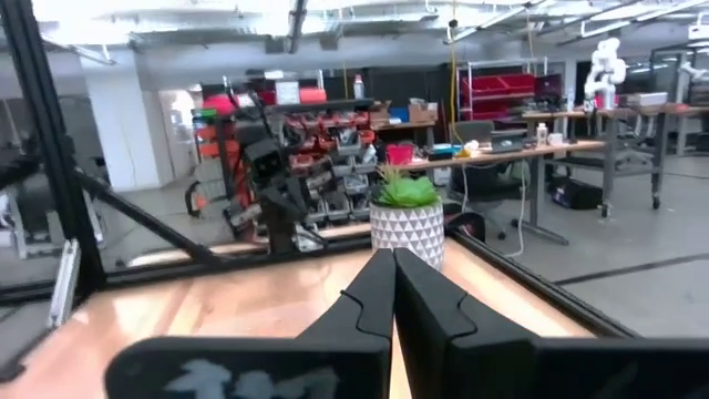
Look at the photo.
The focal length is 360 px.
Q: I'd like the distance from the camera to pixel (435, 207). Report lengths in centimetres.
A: Roughly 61 cm from the viewpoint.
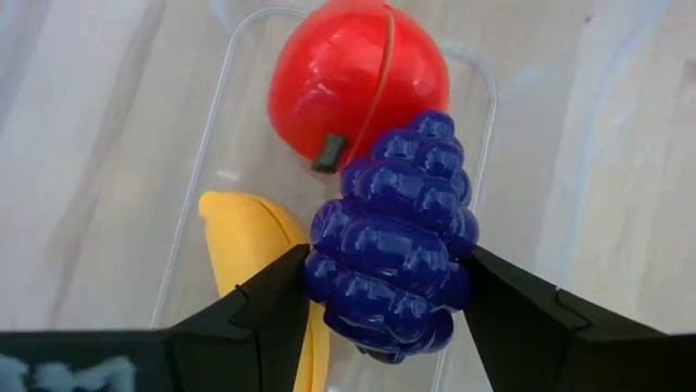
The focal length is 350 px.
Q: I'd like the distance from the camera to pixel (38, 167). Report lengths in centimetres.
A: Roughly 15 cm from the viewpoint.
